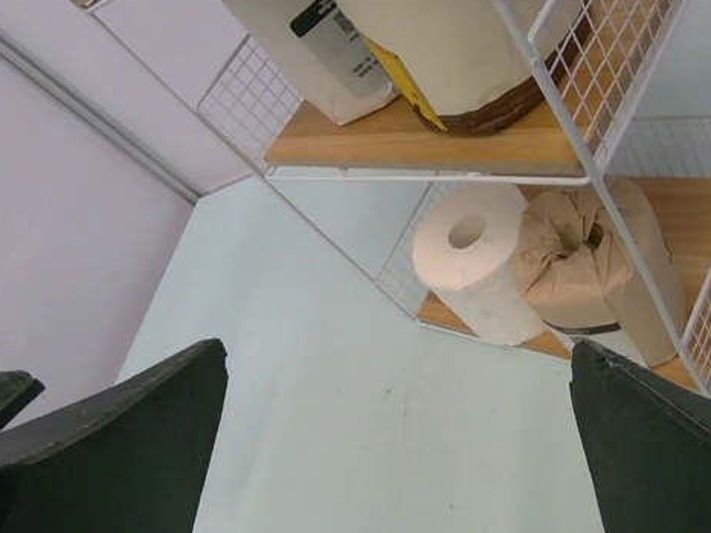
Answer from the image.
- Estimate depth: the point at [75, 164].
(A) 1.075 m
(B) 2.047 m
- (A)
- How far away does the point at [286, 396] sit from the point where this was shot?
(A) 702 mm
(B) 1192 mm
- (A)
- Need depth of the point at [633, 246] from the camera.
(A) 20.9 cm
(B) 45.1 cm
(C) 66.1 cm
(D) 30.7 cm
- (D)
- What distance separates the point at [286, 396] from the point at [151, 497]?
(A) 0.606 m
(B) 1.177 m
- (A)
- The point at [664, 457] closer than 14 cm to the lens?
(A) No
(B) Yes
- (B)
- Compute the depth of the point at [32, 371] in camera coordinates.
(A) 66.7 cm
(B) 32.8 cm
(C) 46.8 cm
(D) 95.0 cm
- (D)
